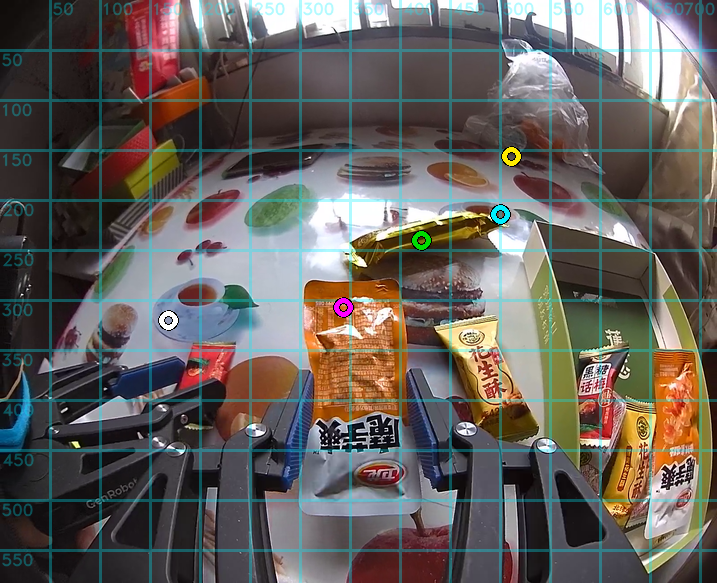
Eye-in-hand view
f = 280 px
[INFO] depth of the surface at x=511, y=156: 33.8 centimeters
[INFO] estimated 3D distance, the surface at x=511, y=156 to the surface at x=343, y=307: 39.2 centimeters
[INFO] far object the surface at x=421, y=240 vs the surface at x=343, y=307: the surface at x=421, y=240
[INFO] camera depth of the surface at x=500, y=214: 23.9 centimeters
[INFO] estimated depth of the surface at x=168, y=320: 20.4 centimeters
